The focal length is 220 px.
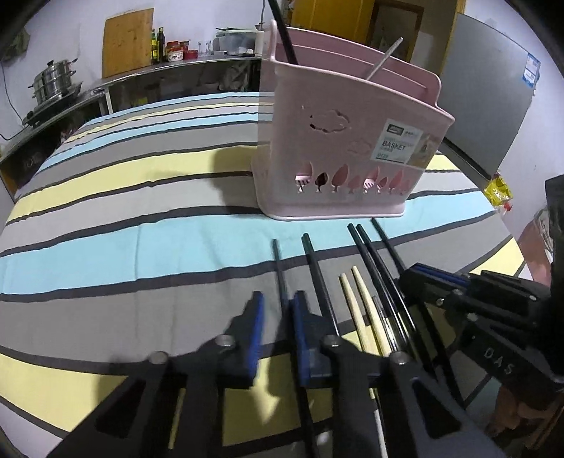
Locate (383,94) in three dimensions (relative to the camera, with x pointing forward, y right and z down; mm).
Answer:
(102, 59, -79)

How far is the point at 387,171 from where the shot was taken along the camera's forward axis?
0.504ft

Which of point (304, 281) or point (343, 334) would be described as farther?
point (304, 281)

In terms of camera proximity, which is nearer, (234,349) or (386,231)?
(234,349)

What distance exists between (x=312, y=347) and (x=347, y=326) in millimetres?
53

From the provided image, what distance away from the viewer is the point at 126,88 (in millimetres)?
849

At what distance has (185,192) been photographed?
17.0cm

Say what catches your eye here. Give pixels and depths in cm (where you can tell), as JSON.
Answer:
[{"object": "steamer pot", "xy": [52, 80]}, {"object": "steel counter", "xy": [132, 73]}, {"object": "pink utensil basket", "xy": [345, 145], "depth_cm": 13.1}, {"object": "grey fridge", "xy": [496, 102]}]

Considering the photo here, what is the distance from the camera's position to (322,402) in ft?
0.29

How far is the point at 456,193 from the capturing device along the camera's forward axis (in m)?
0.24

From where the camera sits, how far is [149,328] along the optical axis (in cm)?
9.8

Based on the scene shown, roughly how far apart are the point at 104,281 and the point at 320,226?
0.16 meters

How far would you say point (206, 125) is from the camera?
255 millimetres

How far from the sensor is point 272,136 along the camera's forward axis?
0.13m

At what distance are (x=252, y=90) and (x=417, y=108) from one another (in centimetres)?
165.5

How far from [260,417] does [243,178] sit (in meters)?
0.18

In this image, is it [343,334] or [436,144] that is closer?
[343,334]

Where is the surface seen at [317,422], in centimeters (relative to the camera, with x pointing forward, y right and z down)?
(8.0, 1.9, 9.9)
